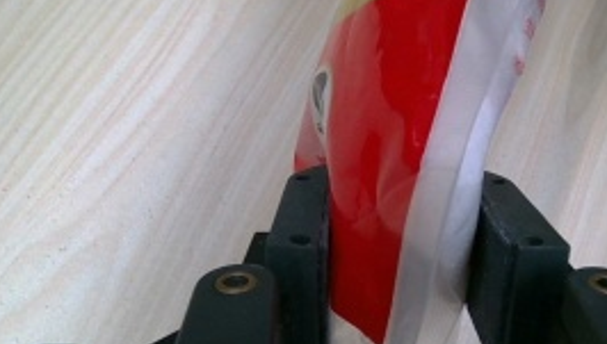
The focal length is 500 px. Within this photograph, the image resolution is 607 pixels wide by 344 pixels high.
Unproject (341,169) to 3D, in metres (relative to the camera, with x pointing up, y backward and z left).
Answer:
(0.000, -0.091, -0.007)

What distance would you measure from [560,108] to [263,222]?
0.574ft

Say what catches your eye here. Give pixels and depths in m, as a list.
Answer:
- plastic pouch (400, 142): 0.080 m
- counter (53, 130): 0.242 m

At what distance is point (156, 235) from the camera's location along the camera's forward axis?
0.741 ft

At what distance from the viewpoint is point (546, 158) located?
25.2 cm

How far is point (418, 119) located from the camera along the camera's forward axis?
0.078m

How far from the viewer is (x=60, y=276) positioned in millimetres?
217

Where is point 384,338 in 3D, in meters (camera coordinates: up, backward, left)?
(-0.030, -0.085, -0.014)

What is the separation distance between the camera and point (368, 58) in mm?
86

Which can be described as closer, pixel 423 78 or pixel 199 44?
pixel 423 78

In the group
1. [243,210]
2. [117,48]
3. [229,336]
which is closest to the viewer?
[229,336]

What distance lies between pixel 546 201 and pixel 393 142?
19.6 cm

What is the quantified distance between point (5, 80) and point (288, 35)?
0.442 ft

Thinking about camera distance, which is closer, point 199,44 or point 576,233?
point 576,233

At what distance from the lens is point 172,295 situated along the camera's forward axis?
0.216 meters

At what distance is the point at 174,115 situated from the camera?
24.9cm

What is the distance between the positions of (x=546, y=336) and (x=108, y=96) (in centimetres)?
22.6

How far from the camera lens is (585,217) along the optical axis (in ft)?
0.787
